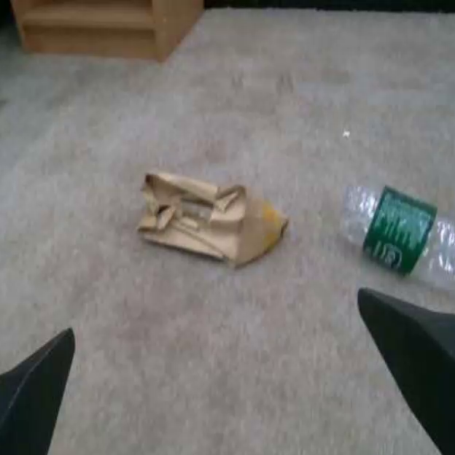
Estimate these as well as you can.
**I'd like to know the distance between the tan paper bag at column 207, row 216 and the green label at column 419, row 235. Answer in a sentence.**
The distance from the tan paper bag at column 207, row 216 to the green label at column 419, row 235 is 21.6 centimetres.

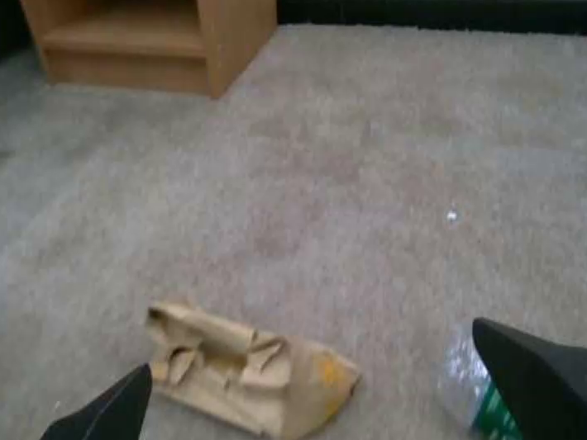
**I'd like to know the distance between the paper bag at column 247, row 376 and the bottle at column 477, row 396. Answer in a sentence.**
The distance from the paper bag at column 247, row 376 to the bottle at column 477, row 396 is 16.2 centimetres.

